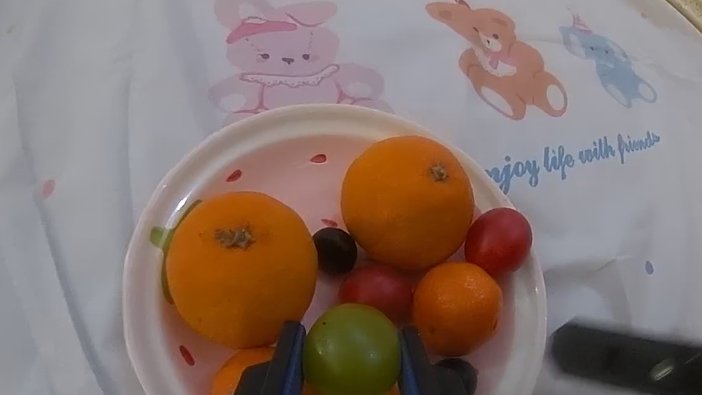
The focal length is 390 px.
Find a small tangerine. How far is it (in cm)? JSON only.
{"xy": [456, 307], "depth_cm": 15.5}
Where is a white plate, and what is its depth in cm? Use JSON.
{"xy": [147, 275], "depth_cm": 14.7}
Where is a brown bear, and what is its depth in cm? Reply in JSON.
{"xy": [503, 56], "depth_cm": 27.0}
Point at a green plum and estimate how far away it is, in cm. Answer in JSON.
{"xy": [351, 354], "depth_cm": 10.3}
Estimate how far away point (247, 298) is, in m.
0.130
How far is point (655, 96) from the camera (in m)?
0.306
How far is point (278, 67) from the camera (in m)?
0.227
